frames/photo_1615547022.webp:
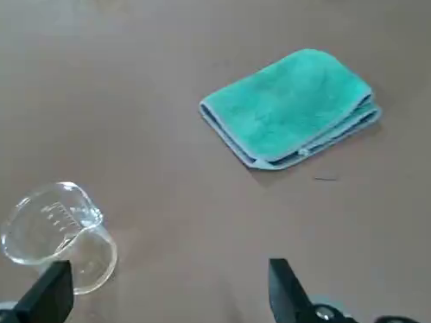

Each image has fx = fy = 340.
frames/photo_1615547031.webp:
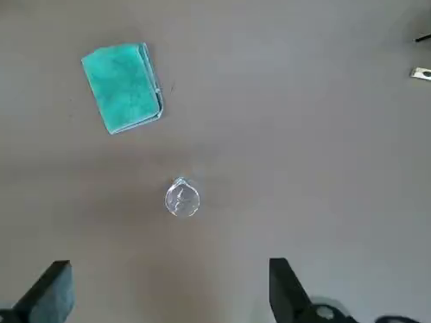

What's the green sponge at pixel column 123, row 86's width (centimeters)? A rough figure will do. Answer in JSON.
{"answer_cm": 12}
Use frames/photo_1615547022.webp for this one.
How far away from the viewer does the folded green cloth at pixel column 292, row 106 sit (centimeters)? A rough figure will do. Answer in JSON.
{"answer_cm": 33}
